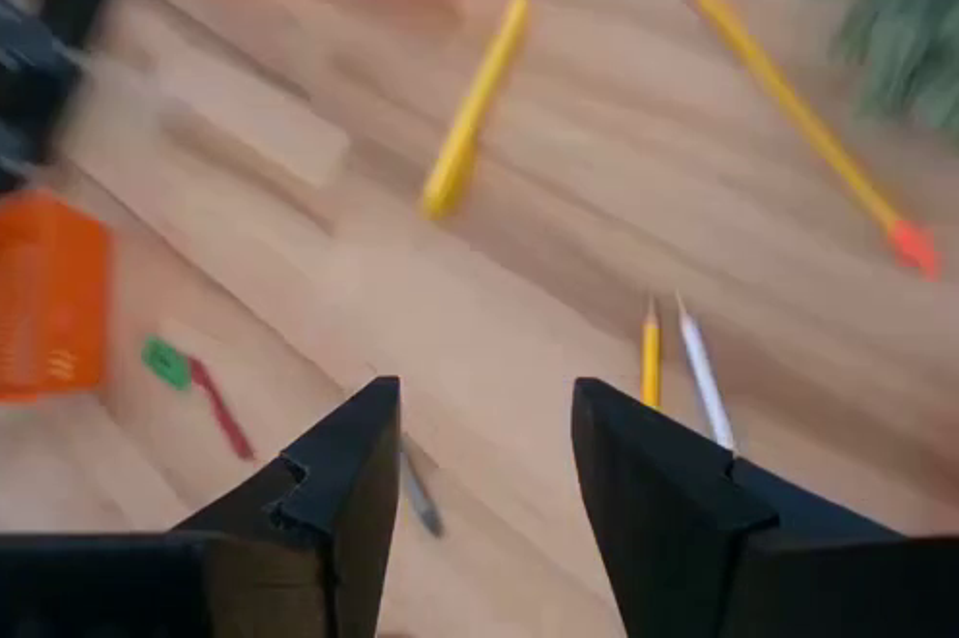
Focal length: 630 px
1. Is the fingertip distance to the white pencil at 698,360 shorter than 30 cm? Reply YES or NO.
YES.
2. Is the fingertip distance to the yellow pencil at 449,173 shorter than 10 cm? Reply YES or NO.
NO.
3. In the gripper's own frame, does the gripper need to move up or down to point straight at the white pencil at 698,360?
Down.
